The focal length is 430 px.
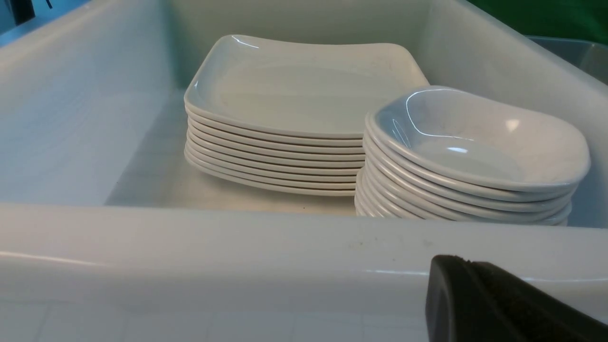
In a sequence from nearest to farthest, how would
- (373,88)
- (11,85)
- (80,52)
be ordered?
(11,85) < (80,52) < (373,88)

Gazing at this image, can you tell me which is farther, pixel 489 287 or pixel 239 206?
pixel 239 206

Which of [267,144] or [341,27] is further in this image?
[341,27]

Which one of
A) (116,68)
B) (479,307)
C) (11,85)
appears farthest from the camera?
(116,68)

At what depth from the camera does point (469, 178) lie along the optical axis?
22.0 cm

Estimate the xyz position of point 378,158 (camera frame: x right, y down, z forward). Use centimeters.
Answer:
(4.2, -1.0, 24.7)

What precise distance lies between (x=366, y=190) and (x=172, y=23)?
0.404 metres

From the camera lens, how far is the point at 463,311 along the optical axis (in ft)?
0.287

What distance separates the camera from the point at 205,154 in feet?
1.212

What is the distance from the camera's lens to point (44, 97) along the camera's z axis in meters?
0.302

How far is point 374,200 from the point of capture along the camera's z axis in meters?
0.258

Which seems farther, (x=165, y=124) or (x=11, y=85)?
(x=165, y=124)

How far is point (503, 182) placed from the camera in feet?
0.722

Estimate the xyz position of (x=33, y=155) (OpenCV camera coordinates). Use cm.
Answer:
(-18.2, -1.4, 28.9)

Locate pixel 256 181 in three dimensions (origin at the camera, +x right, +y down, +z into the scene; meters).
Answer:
(-0.043, 0.005, 0.376)

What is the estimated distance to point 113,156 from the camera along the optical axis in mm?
413

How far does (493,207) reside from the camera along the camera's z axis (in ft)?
0.737

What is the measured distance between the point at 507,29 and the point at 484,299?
1.223 feet

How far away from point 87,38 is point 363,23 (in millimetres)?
336

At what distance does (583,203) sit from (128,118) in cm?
41.1

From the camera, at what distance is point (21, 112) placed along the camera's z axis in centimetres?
27.6

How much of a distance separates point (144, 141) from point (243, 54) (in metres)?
0.161

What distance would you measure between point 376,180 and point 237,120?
145mm
